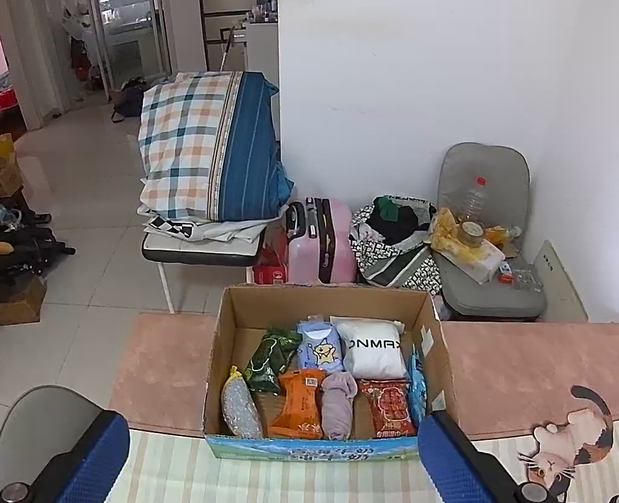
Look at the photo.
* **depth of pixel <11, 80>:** 3.05 m
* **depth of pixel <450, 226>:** 1.29 m
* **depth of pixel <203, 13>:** 3.14 m
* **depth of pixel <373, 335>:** 0.59 m
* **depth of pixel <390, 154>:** 1.31 m
